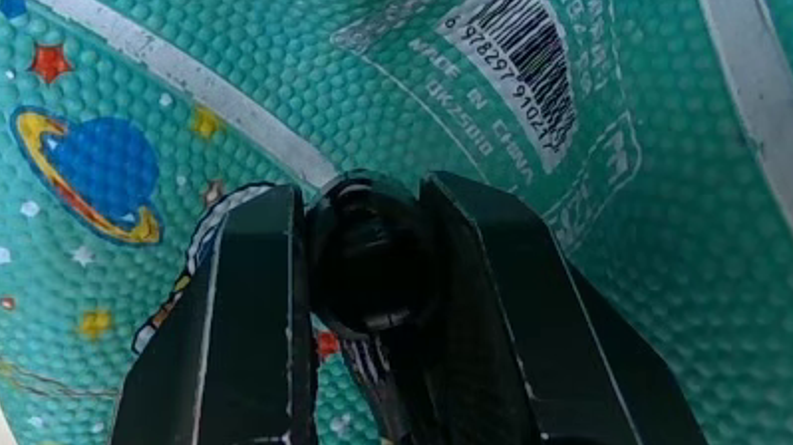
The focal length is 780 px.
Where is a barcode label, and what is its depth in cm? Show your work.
Pixel: (515, 94)
Endpoints: (498, 92), (565, 42)
Size in the image = sqrt((565 - 498)^2 + (92 - 42)^2) = 84 px
True size: about 1.1 cm
Distance from the camera = focal length * true size / size in the image = 780 * 1.1 / 84 = 10.2 cm
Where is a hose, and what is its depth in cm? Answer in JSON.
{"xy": [376, 263], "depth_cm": 9.0}
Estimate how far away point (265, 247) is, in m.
0.081
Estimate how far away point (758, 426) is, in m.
0.082
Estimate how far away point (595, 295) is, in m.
0.072
